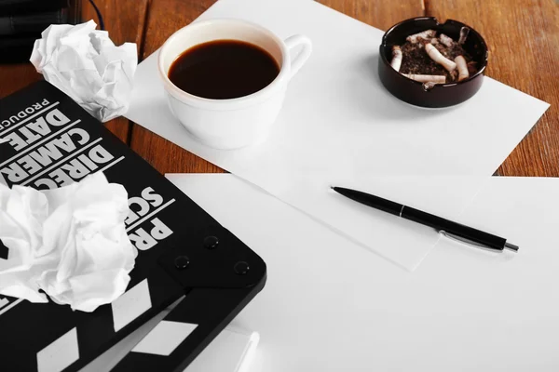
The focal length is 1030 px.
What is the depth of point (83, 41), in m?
0.747
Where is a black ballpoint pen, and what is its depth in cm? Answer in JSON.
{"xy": [430, 221], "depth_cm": 72.0}
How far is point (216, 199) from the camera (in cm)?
74.0
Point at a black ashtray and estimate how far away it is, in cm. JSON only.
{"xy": [438, 89], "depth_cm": 77.0}
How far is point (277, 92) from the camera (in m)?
0.729
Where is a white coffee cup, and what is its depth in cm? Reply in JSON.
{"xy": [231, 111], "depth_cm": 72.0}
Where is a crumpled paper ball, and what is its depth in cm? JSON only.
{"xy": [88, 67], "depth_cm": 74.4}
